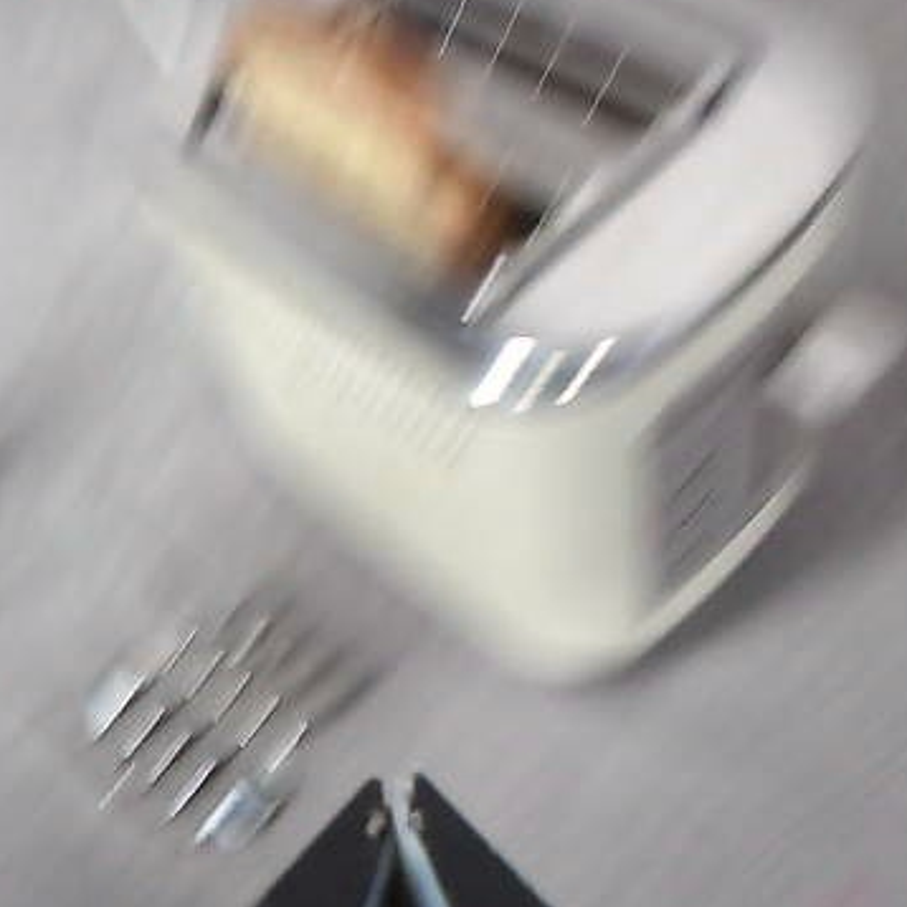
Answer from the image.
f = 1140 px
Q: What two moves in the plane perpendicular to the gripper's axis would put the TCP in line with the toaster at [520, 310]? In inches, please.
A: 1.4 inches right, 1.0 inches up
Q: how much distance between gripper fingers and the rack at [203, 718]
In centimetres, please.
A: 39.3 centimetres
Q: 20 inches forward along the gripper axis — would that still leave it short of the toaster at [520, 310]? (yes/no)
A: no
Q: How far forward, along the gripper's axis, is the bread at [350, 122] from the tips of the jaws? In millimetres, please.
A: 318 millimetres
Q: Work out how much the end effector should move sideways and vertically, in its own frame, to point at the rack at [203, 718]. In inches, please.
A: 3.4 inches left, 6.5 inches down
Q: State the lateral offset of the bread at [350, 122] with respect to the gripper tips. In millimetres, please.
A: 16 millimetres left
